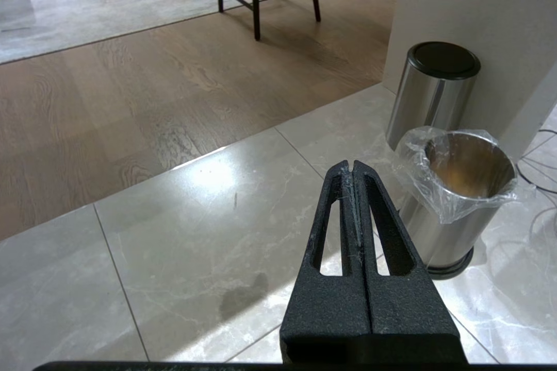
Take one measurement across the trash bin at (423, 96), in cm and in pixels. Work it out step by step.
True size ≈ 19.5 cm
Edges: (398, 89), (463, 108)
Size in pixels = √((463 - 398)² + (108 - 89)²) = 68 px
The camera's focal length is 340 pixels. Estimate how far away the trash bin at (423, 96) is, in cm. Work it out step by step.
Depth = focal length · true size / size in pixels = 340 · 19.5 / 68 = 97.5 cm
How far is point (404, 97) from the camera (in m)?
1.01
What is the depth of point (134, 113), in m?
1.26
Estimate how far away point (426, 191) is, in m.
0.64
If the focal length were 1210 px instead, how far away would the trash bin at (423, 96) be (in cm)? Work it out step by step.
Depth = focal length · true size / size in pixels = 1210 · 19.5 / 68 = 347.0 cm
